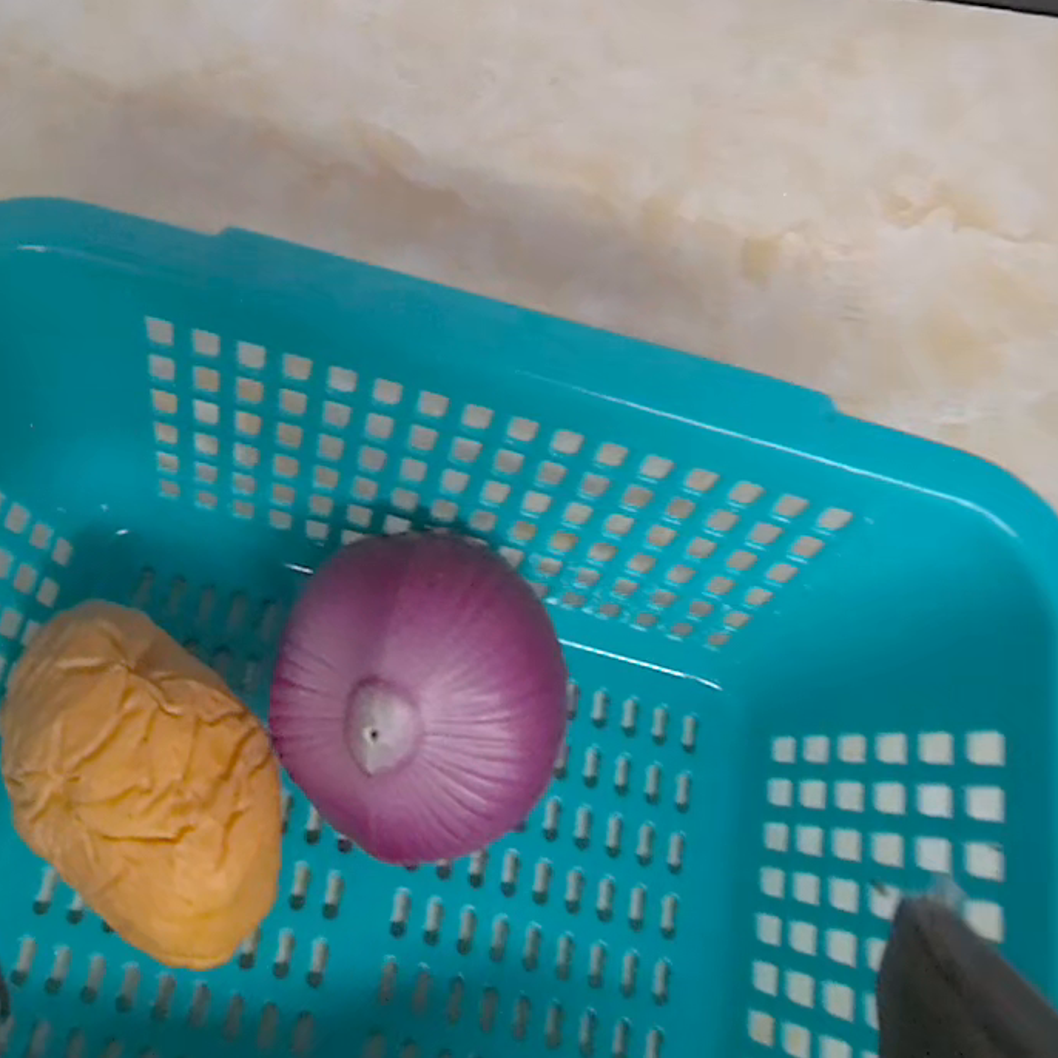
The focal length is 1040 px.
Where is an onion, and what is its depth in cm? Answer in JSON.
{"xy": [421, 679], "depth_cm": 23.3}
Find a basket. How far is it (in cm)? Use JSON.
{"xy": [122, 409], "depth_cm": 25.8}
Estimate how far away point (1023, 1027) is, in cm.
7.6
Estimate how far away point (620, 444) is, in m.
0.232
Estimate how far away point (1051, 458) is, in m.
0.348
